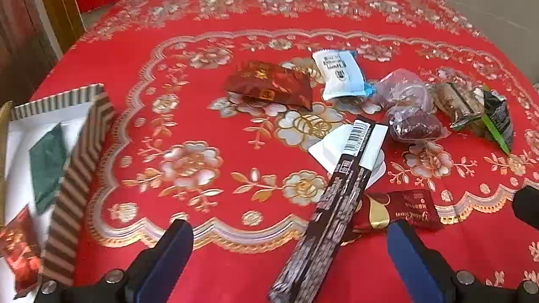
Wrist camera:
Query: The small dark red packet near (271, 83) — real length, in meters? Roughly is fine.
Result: 0.07 meters
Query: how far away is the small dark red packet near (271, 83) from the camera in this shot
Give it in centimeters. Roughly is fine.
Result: 22 centimeters
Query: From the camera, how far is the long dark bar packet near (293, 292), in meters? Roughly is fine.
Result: 0.13 meters
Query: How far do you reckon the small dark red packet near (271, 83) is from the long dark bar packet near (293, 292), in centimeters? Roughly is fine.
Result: 16 centimeters
